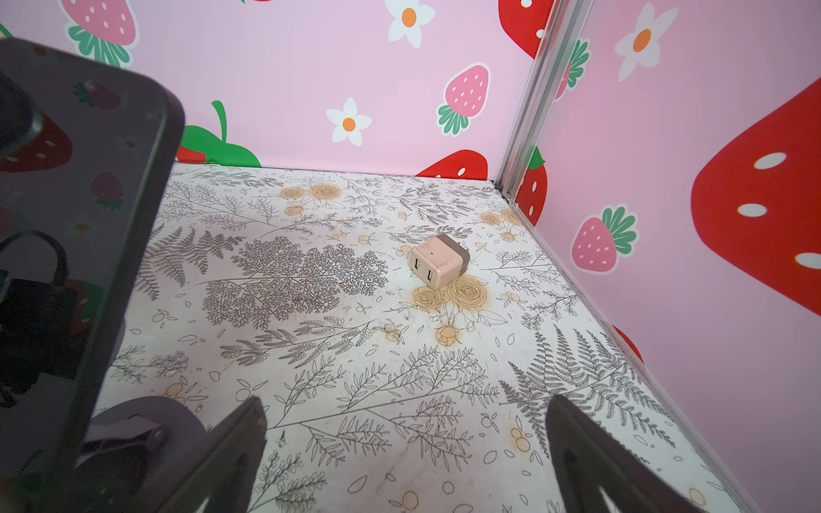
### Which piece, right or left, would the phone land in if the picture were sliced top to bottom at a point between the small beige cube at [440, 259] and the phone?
left

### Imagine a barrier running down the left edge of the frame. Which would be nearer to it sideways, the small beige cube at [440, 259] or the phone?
the phone

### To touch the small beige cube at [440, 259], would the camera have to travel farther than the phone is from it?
yes

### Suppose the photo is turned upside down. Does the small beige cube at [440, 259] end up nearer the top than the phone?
yes

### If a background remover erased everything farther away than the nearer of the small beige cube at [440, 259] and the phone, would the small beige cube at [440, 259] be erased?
yes

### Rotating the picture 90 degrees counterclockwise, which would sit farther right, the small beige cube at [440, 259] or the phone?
the small beige cube

